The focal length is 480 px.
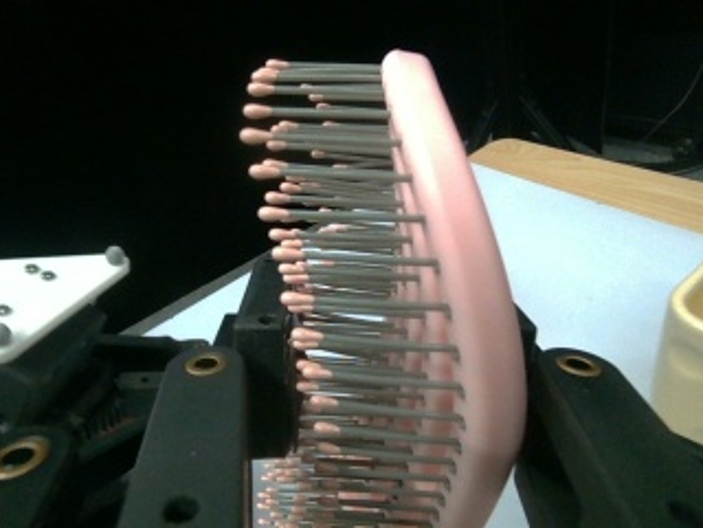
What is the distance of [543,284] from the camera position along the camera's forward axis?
1.278 feet

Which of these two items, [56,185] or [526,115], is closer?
[56,185]

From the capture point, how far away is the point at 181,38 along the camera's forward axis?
3.252 ft

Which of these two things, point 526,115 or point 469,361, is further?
point 526,115

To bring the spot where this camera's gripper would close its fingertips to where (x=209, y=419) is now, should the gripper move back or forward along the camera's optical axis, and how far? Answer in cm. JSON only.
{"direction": "back", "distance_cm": 5.6}

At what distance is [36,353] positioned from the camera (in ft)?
0.56

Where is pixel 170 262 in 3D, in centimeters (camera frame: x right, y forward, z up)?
(-47.7, 122.2, 0.3)

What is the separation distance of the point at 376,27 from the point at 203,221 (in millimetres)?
676

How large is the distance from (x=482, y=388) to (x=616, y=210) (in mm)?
440

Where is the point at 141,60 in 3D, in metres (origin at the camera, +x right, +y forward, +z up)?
(-0.439, 0.964, 0.425)

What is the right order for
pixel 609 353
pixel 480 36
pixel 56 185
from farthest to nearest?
pixel 480 36 > pixel 56 185 > pixel 609 353

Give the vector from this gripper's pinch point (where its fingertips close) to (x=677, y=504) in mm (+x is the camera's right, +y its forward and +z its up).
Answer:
(32, -62, -18)

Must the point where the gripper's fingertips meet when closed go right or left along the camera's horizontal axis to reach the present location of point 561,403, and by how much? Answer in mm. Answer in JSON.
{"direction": "right", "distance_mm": 28}

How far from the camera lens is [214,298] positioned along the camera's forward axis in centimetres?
48.2

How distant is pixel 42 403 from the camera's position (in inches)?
6.78

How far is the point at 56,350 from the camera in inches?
7.03

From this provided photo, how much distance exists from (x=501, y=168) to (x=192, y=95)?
773 millimetres

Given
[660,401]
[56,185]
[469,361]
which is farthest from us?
[56,185]

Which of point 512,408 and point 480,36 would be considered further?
point 480,36

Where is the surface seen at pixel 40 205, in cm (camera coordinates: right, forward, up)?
(-66.5, 96.9, 12.4)

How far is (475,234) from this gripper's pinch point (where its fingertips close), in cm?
5.5

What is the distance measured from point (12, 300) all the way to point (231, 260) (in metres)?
1.19

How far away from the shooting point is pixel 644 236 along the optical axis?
1.327 feet

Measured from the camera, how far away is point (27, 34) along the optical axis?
0.82 m

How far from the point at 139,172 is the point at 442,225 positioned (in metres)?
1.14

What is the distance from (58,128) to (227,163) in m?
0.38

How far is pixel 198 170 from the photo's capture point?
1.15 metres
